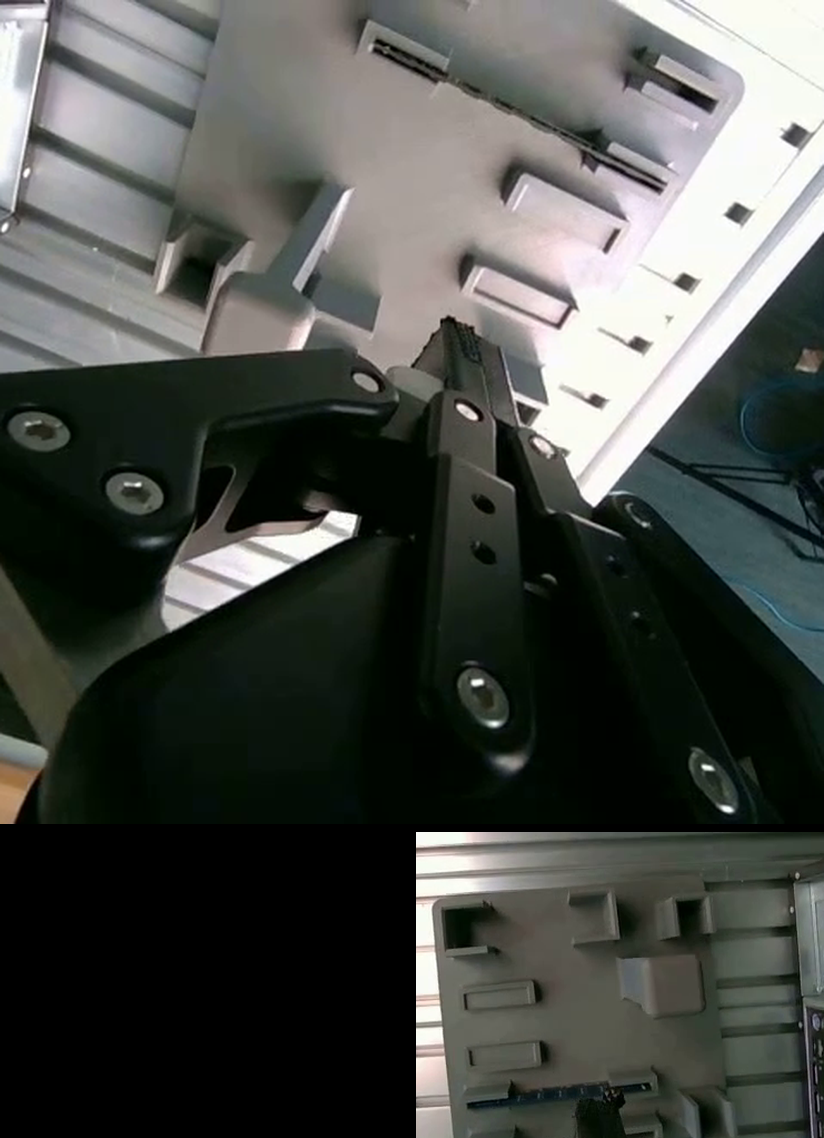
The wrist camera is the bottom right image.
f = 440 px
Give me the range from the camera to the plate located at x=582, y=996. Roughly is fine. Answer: approx. 35 cm
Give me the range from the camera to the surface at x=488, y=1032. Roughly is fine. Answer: approx. 34 cm
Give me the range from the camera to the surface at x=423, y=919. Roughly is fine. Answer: approx. 33 cm
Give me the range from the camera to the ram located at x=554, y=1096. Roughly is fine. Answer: approx. 33 cm
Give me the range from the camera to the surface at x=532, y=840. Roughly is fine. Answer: approx. 34 cm
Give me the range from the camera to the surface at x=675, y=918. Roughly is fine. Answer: approx. 31 cm
